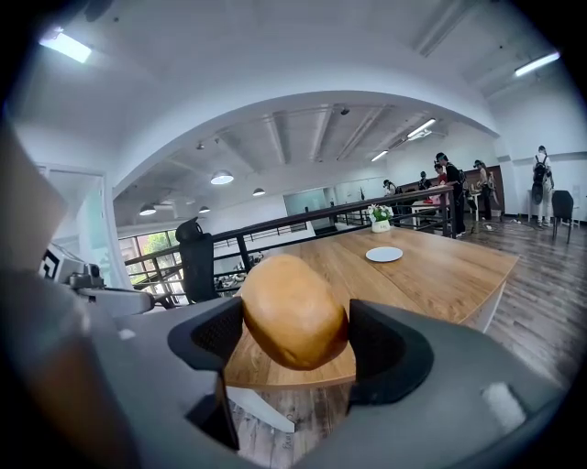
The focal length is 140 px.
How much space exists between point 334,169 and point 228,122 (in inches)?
225.98

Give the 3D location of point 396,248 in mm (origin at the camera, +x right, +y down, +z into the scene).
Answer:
(458, 77, 536)

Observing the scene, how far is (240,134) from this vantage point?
3423 mm

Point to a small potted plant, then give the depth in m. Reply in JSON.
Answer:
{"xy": [380, 218], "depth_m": 0.854}

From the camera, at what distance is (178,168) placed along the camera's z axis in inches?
141.53

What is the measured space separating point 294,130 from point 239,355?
5199 mm

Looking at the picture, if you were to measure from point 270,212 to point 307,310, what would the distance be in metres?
6.120

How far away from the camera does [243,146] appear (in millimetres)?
4103

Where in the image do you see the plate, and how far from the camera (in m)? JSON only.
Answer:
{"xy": [384, 254], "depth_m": 0.526}

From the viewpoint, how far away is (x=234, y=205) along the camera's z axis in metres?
5.868

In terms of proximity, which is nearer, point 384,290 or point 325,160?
point 384,290

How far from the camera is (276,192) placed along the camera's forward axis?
6.017 metres

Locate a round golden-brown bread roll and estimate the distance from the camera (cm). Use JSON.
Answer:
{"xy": [292, 310], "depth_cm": 7.3}

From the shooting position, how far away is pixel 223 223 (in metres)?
5.870

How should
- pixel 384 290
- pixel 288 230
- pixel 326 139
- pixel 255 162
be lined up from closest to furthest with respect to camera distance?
pixel 384 290, pixel 326 139, pixel 255 162, pixel 288 230

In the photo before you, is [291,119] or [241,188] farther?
[241,188]

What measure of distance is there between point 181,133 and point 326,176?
19.235 ft

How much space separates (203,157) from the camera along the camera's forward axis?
143.74 inches

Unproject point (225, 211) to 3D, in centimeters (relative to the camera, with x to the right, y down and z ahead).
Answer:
(-314.1, -93.4, 584.4)

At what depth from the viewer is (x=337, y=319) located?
0.246 ft
